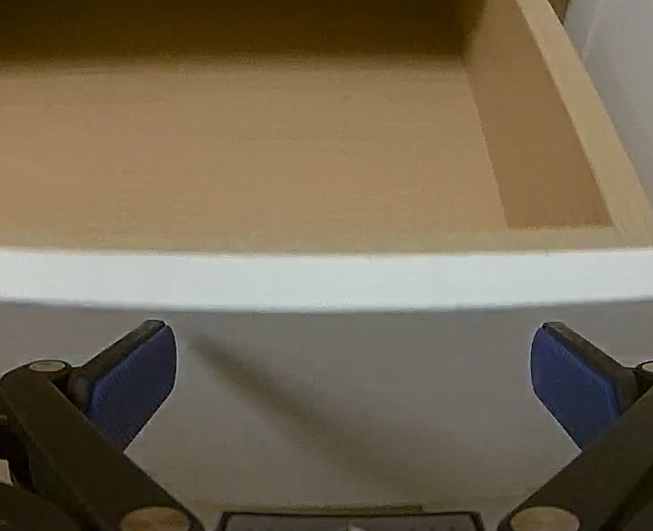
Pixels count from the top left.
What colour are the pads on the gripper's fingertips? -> The fingertip pads are dark blue.
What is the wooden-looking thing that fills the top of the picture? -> an open drawer
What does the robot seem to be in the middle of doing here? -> opening or closing a drawer
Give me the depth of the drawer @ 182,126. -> Approx. 361 millimeters.
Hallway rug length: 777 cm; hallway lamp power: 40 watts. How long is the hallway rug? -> The hallway rug is 777 cm long.
